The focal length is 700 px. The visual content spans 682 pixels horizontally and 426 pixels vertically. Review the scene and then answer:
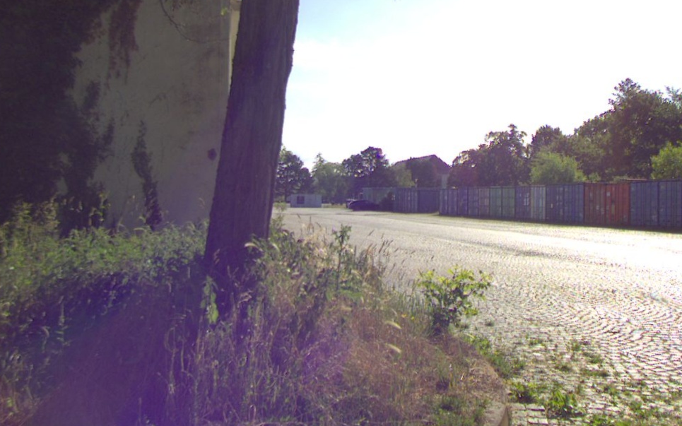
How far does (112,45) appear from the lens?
930 cm

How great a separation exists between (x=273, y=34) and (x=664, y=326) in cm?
606

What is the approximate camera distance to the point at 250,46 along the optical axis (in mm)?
4921

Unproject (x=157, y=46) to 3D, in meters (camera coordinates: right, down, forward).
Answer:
(-2.47, -2.15, 9.43)

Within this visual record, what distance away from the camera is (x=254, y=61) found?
492cm

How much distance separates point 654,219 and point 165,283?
38.6m

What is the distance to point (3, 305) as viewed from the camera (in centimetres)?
505

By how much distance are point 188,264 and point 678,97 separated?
73.1 m

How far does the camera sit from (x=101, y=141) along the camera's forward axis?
9.25 meters

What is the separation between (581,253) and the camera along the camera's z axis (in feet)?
67.0

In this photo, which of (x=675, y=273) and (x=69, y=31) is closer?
(x=69, y=31)

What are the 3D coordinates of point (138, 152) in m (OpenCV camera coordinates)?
(-2.72, -0.79, 9.40)

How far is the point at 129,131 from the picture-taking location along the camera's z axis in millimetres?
9371

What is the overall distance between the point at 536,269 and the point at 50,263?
1110 cm

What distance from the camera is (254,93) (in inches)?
193

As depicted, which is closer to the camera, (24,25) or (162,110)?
(24,25)

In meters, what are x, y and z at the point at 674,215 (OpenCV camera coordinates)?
(17.57, 0.08, 36.92)

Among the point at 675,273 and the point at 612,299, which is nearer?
the point at 612,299

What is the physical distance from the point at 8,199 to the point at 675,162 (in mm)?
43798

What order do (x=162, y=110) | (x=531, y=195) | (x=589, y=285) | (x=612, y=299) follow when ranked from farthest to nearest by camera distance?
(x=531, y=195) > (x=589, y=285) > (x=612, y=299) > (x=162, y=110)

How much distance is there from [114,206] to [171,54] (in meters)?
2.11

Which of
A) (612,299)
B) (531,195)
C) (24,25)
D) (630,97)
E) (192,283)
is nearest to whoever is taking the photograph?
(192,283)

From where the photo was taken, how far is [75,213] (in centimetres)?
923
